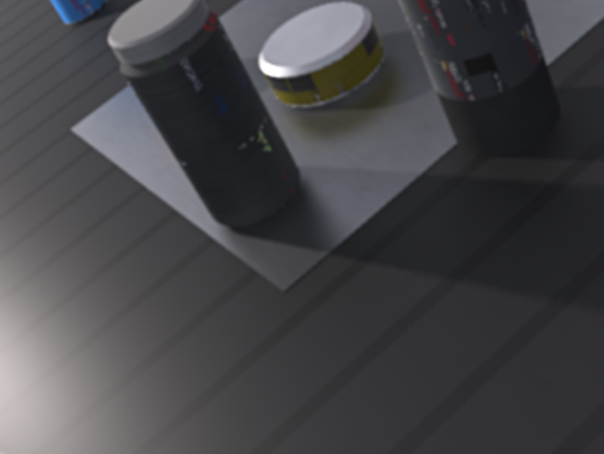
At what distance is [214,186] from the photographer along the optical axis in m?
0.530

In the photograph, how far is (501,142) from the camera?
19.83 inches

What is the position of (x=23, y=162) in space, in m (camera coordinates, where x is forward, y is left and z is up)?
(0.754, 0.238, 0.055)

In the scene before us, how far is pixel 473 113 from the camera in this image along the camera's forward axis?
49.4 cm

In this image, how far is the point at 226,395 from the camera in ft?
1.512

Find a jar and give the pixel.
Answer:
[205, 106]

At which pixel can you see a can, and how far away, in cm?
[323, 55], 60.0 cm

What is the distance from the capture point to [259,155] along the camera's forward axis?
20.65 inches

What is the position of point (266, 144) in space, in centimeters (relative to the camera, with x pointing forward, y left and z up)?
(52.7, 2.0, 4.8)

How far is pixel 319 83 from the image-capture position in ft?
1.988

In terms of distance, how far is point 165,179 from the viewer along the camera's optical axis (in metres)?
0.636

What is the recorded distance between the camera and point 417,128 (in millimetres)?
559
